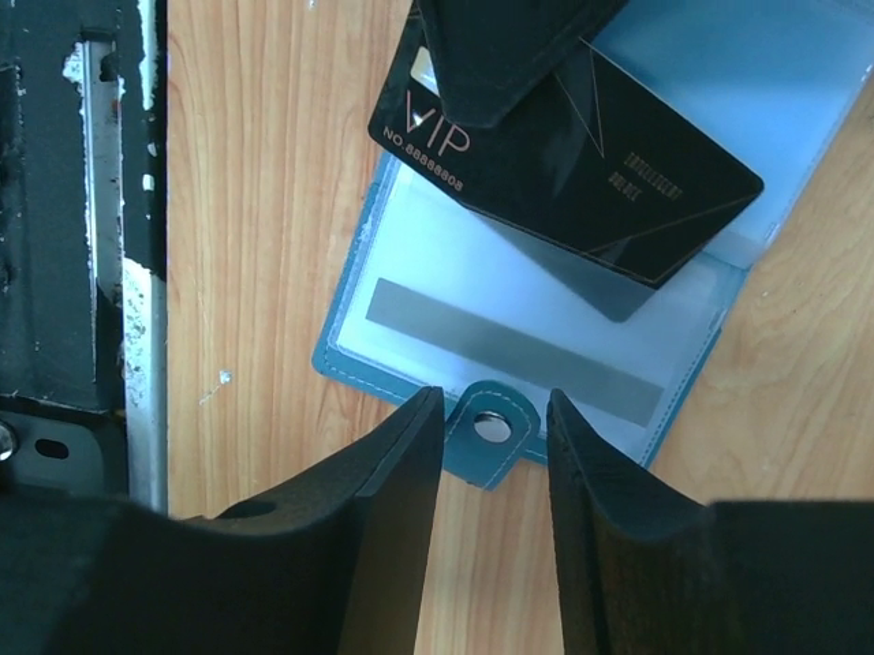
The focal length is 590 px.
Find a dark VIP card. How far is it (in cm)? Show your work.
Location: (593, 169)
Endpoints: (529, 232), (604, 58)
Apparent span = √((604 − 529)² + (232 − 58)²) = 189 px
Real span ≈ 4.3 cm
Depth = focal length × real span ÷ apparent span = 590 × 4.3 ÷ 189 = 13.4 cm
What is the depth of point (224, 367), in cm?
18.0
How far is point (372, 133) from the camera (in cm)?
14.5
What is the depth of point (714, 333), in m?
0.16
